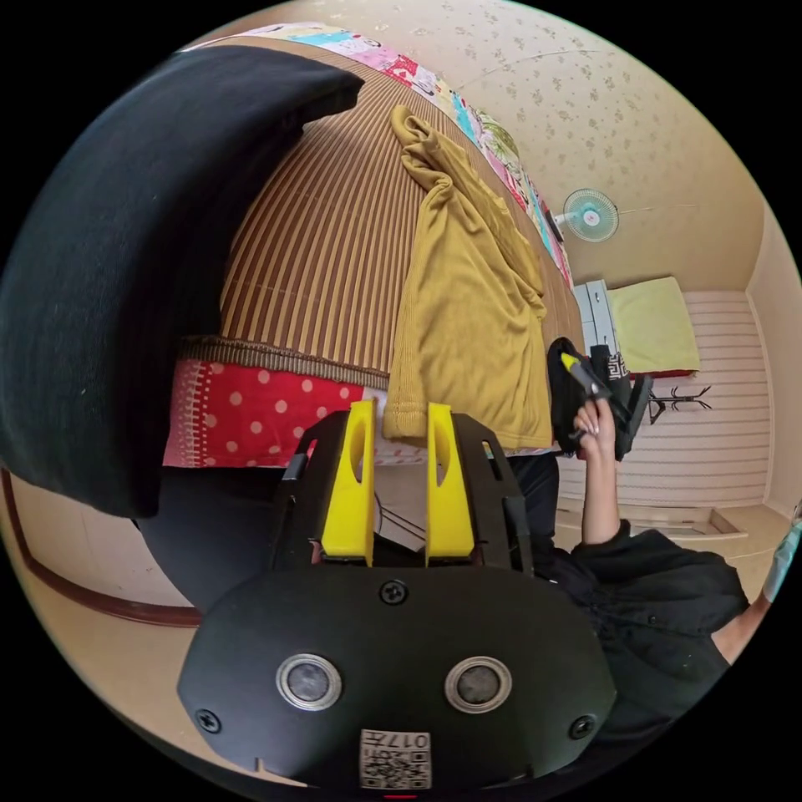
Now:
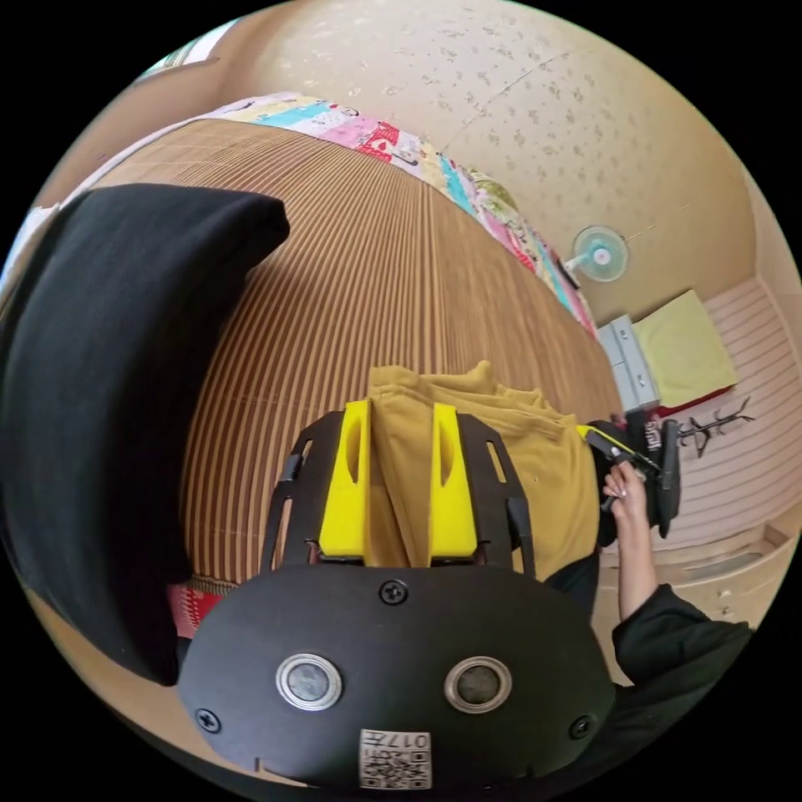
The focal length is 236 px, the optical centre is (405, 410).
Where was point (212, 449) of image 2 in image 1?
[271, 223]
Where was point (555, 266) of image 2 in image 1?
[543, 215]
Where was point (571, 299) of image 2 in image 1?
[553, 247]
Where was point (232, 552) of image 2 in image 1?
[273, 312]
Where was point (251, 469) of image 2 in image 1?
[306, 244]
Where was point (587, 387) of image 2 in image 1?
[559, 320]
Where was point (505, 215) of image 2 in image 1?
[505, 157]
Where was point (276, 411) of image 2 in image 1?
[332, 211]
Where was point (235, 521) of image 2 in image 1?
[283, 282]
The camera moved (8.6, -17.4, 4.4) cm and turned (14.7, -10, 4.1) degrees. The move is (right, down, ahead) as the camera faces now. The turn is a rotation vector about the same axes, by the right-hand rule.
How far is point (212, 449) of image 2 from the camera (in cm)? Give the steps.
In image 1: (271, 223)
Lens distortion: too large to triangulate
Estimated depth ≈ 19.6 cm
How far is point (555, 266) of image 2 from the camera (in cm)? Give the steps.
In image 1: (543, 215)
Lens distortion: too large to triangulate
Estimated depth ≈ 153.8 cm
